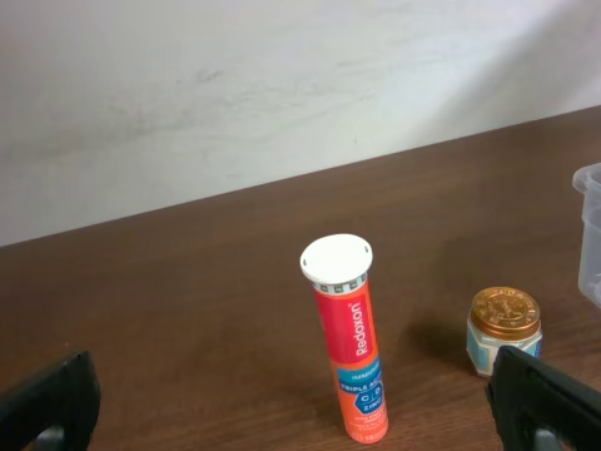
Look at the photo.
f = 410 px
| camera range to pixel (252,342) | 13.5 inches |
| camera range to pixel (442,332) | 12.2 inches |
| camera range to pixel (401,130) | 24.0 inches |
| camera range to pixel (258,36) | 20.7 inches |
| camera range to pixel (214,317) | 15.0 inches |
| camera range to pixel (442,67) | 22.5 inches |
